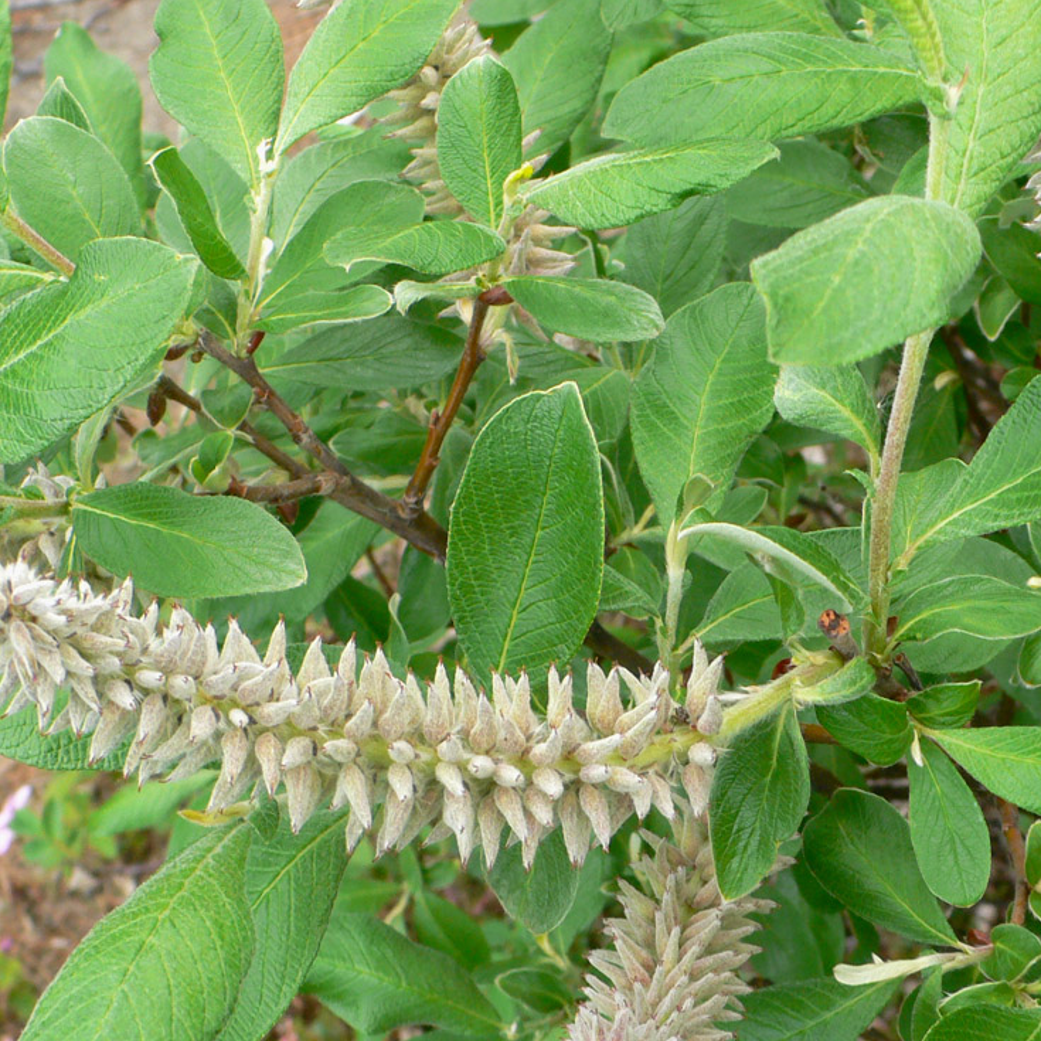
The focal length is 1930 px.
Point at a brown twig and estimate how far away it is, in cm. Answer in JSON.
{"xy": [326, 459], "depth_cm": 23.9}
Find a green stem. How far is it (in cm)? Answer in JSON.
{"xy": [887, 487], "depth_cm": 19.7}
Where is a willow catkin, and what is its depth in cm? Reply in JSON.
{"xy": [652, 1016], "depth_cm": 20.8}
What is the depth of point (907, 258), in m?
0.15
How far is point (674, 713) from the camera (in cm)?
19.7
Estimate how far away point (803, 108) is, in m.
0.18
